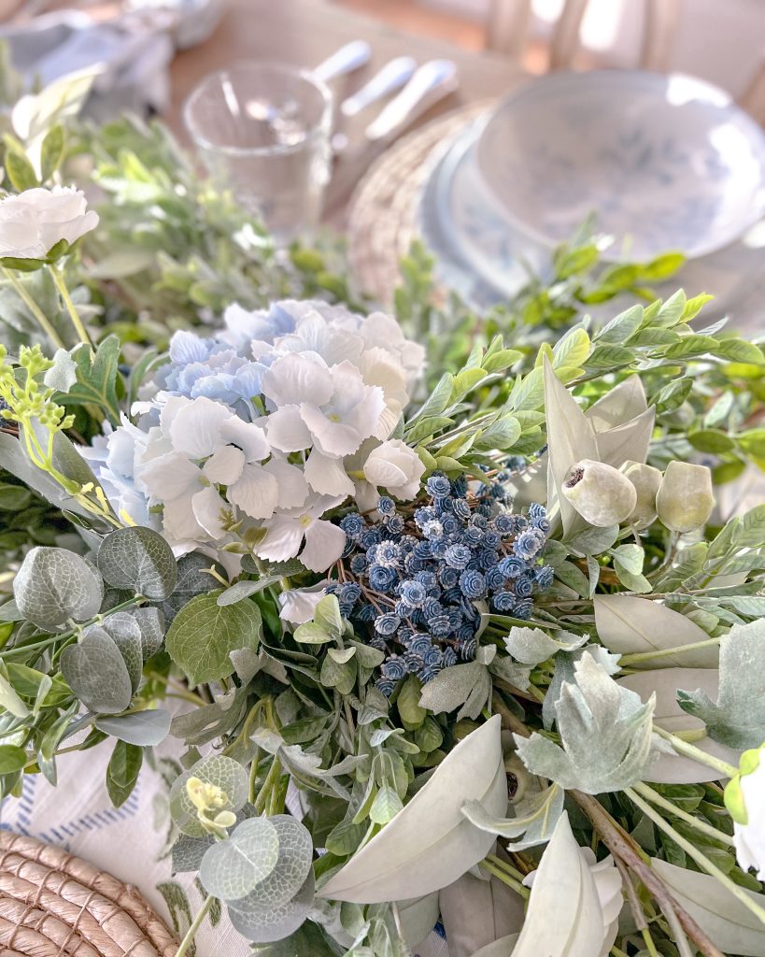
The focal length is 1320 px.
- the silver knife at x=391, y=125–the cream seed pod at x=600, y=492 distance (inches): 21
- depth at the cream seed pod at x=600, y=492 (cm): 46
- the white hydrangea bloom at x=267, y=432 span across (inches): 5
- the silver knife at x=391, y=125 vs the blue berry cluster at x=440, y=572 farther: silver knife
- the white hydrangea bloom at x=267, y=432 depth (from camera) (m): 0.48
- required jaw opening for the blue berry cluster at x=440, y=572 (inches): 3
